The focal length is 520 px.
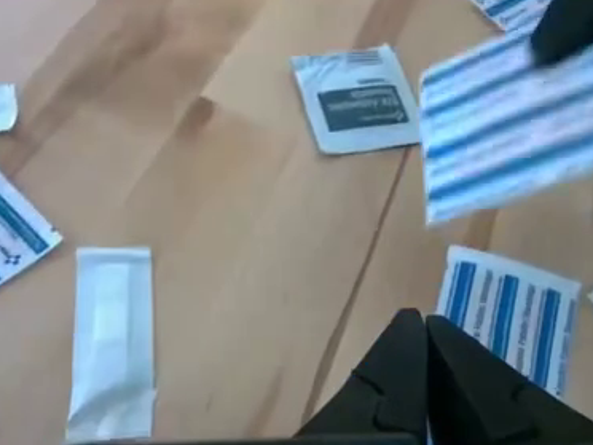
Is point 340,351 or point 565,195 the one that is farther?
point 565,195

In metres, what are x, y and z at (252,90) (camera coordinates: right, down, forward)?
(-0.017, -0.054, 0.221)

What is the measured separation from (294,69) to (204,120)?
0.05 meters

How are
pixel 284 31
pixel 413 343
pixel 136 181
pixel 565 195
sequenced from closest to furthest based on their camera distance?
pixel 413 343 < pixel 136 181 < pixel 565 195 < pixel 284 31

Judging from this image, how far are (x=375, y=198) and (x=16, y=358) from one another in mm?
128

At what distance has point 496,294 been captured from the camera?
0.19m

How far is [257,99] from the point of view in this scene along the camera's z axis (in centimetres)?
21.9

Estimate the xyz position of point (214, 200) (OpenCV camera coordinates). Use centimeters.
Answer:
(-2.8, -0.8, 19.4)

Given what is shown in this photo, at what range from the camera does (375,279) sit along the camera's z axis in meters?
0.19

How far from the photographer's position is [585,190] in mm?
220

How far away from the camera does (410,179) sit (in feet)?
0.69

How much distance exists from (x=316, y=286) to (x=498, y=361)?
0.353ft

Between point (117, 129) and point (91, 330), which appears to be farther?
point (117, 129)

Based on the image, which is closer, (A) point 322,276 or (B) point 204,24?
(A) point 322,276

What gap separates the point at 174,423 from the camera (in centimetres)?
15.6

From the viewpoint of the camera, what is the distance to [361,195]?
7.99 inches

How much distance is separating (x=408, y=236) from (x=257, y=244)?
5.8cm

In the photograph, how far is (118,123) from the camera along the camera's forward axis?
204 millimetres

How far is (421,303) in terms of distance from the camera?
0.18m

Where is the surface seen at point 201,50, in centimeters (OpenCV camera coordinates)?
(-3.8, -7.1, 22.7)

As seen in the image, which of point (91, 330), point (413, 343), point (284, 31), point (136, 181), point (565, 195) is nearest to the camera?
point (413, 343)

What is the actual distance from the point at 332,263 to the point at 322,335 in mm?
27
